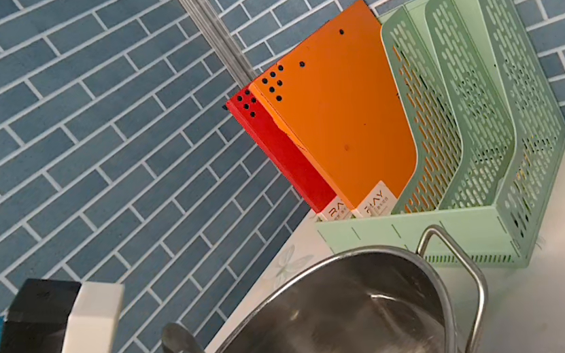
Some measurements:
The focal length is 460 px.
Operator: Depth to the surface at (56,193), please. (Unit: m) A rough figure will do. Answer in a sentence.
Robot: The z-distance from the camera to the surface at (56,193) is 0.83 meters.
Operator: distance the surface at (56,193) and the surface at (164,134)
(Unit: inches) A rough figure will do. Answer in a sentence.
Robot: The surface at (56,193) and the surface at (164,134) sit about 8 inches from each other.
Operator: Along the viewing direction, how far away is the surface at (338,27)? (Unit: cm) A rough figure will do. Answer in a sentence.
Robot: The camera sees the surface at (338,27) at a depth of 68 centimeters.
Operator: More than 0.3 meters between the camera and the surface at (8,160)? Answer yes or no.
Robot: Yes
